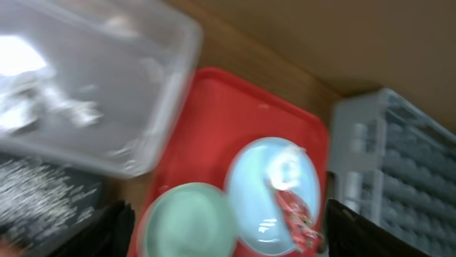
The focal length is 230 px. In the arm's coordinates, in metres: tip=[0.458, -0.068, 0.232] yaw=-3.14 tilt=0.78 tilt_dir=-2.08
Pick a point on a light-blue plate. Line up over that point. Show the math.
Light-blue plate: at (257, 166)
Going straight down, the gripper lands at: (148, 186)
Gap right in the picture: about 0.171 m
Gap up in the picture: about 0.032 m
Picture right, in the arm's axes = (cos(yaw), sin(yaw)) = (cos(-3.14), sin(-3.14)) = (-1.000, -0.002)
Picture up, in the arm's axes = (-sin(yaw), cos(yaw)) = (0.002, -1.000)
Move = gap right * picture right + gap up * picture up = 0.171 * (-1.000, -0.002) + 0.032 * (0.002, -1.000) = (-0.171, -0.032) m
Goal = tip + move = (0.458, -0.068) + (-0.171, -0.032) = (0.287, -0.100) m
Distance to move = sqrt((-0.171)^2 + (-0.032)^2) = 0.174 m
Lined up to begin with (within 0.02 m)? 0.174 >= 0.02, so no
